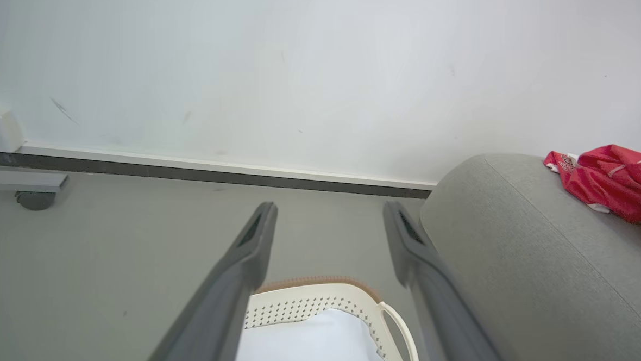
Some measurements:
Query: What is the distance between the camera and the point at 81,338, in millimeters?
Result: 404 mm
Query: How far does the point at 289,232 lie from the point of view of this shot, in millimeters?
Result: 689 mm
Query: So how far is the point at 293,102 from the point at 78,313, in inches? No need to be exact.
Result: 23 in
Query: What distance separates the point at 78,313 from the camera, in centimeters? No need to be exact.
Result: 43 cm
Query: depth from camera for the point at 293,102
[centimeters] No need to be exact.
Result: 66 cm
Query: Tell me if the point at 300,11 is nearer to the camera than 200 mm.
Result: No
